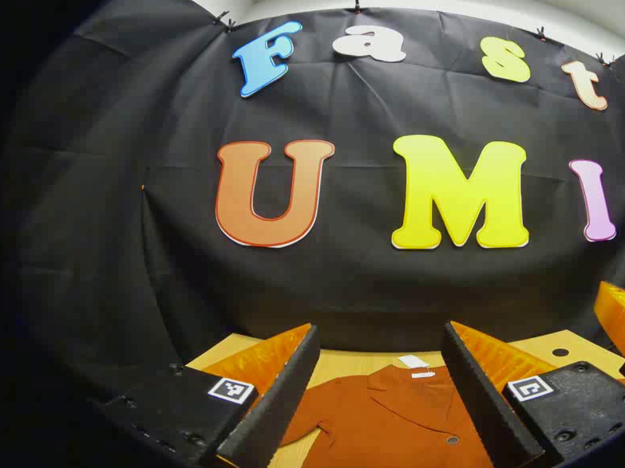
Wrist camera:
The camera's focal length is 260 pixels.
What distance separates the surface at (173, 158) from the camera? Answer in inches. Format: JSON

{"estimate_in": 27.8}

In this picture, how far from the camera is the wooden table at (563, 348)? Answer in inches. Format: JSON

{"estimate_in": 14.2}

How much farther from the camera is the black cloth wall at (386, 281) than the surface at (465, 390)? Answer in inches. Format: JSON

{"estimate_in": 18.8}

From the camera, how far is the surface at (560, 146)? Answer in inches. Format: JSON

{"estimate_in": 16.8}

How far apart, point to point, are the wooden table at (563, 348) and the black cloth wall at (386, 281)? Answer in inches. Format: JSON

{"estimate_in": 22.0}

